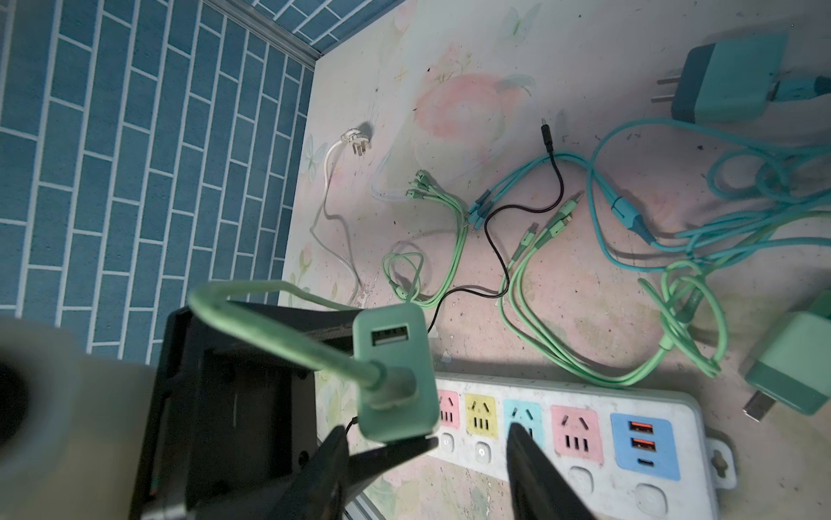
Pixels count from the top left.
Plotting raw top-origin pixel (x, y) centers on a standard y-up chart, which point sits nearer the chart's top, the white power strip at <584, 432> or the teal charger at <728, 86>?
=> the white power strip
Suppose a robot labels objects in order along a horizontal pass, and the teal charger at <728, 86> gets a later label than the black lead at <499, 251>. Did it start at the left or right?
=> left
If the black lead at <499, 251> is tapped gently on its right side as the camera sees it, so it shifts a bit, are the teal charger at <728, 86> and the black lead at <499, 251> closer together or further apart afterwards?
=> further apart
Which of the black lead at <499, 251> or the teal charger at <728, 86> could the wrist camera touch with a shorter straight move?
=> the teal charger
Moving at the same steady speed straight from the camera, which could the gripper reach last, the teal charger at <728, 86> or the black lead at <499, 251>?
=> the black lead
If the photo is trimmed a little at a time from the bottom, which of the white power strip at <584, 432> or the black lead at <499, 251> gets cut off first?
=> the white power strip
